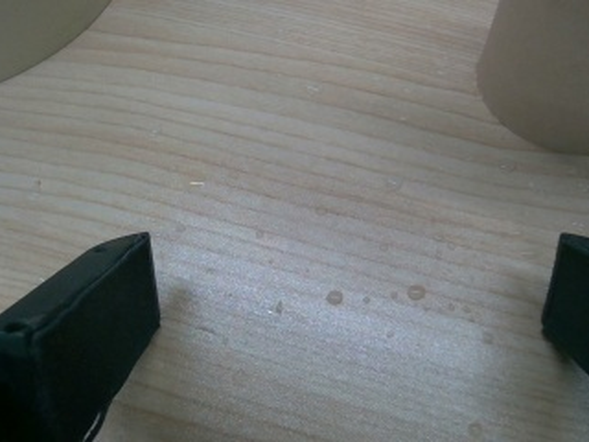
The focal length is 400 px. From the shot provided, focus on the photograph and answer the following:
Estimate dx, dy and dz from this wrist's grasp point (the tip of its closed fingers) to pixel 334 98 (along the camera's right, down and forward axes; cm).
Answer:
(-0.1, -4.6, 1.6)

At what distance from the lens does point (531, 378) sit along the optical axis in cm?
8.9

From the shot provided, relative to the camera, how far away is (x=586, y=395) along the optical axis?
0.09 meters

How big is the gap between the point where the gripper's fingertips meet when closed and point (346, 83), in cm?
5.5

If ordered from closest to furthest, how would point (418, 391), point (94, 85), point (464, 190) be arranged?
point (418, 391) → point (464, 190) → point (94, 85)

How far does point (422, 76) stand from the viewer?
13.1 cm

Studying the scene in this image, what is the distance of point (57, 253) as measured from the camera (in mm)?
110

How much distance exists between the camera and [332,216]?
110mm

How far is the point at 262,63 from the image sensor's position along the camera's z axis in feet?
0.45

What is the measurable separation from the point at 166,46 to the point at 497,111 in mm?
113

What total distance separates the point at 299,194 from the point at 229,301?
35 millimetres

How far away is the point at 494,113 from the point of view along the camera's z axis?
0.398ft

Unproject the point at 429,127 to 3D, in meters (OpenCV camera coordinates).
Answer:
(0.042, -0.029, 0.121)

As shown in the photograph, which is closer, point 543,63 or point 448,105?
point 543,63

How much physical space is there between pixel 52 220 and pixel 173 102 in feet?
0.17

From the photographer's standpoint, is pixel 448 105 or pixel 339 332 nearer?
pixel 339 332

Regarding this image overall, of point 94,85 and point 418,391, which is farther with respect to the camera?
point 94,85

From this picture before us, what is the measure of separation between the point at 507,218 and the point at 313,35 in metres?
0.09

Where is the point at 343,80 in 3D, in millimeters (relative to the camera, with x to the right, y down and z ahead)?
(16, -47, 132)

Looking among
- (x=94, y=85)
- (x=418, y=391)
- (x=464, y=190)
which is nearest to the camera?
(x=418, y=391)

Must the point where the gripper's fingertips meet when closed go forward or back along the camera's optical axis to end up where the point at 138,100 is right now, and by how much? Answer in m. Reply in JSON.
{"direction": "forward", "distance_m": 0.020}

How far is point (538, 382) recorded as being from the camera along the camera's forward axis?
0.09 metres

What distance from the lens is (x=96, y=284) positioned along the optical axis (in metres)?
0.07

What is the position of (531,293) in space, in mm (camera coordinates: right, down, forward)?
(60, 18, 98)

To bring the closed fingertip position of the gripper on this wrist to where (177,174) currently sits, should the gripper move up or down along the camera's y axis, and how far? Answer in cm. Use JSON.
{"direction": "up", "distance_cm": 2.0}

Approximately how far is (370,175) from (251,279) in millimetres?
45

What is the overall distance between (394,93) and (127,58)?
3.63 inches
